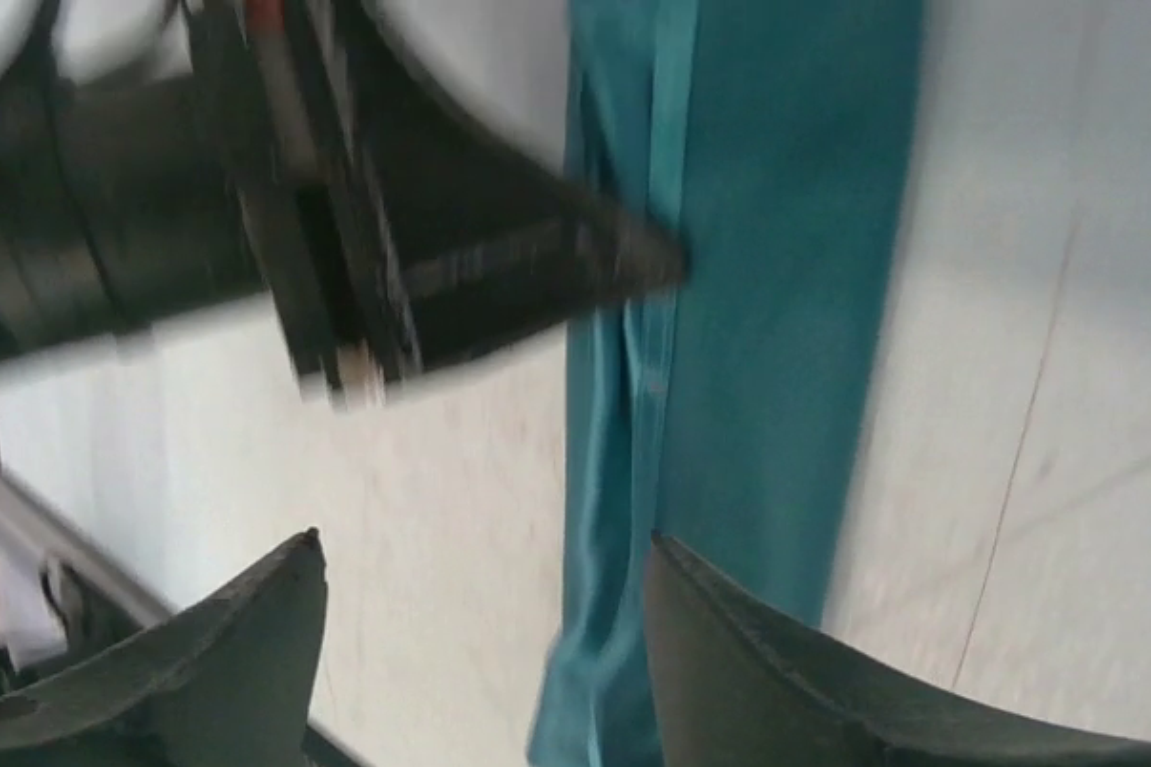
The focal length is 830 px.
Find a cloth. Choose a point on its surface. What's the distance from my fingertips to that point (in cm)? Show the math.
Where the fingertips would meet: at (481, 552), depth ~ 14.9 cm
Cloth: at (743, 96), depth ~ 19.8 cm
Forward = object depth - fingertip depth = 19.8 - 14.9 = 4.9 cm
Right of the fingertips ~ 6.3 cm
Down from the fingertips ~ -10.5 cm
Distance = sqrt(forward**2 + right**2 + down**2) = sqrt(4.9**2 + 6.3**2 + (-10.5)**2) = 13.2 cm
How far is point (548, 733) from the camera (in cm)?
29.6
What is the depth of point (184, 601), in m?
0.49
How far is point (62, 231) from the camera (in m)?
0.16
